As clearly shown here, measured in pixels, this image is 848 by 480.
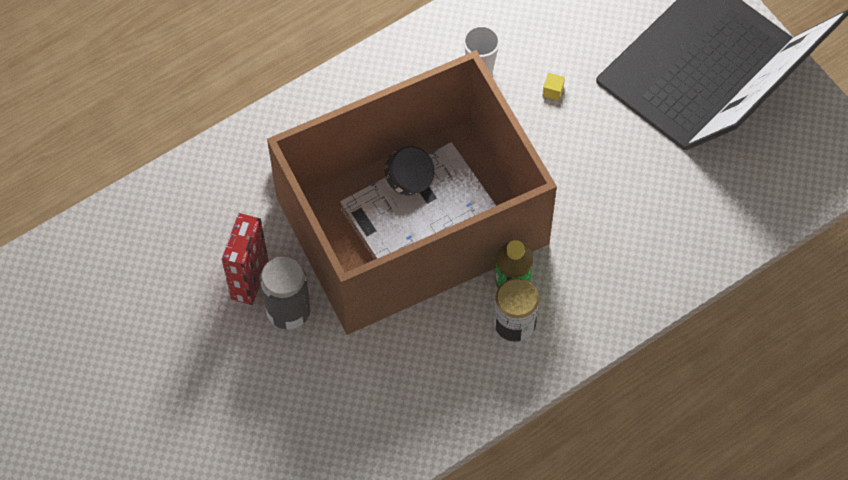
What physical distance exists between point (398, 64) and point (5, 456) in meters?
1.017

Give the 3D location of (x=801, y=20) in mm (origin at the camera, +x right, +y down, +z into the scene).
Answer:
(877, -510, 4239)

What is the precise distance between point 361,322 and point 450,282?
172mm

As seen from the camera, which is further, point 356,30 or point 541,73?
point 356,30

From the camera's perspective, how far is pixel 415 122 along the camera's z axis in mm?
3275

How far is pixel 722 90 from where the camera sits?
11.099ft

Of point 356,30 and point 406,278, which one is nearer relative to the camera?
point 406,278

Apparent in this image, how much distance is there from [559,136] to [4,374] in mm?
1081

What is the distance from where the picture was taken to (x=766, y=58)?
11.202ft

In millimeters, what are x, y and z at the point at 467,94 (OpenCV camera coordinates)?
(78, -261, 3277)

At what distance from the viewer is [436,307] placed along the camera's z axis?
3.205 metres

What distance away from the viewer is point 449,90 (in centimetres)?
323.3

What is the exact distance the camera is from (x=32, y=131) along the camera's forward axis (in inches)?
162.06

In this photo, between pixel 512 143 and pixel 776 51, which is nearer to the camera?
pixel 512 143

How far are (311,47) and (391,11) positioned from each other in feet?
0.684

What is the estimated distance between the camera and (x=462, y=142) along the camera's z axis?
10.984 ft

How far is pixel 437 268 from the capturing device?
10.235ft
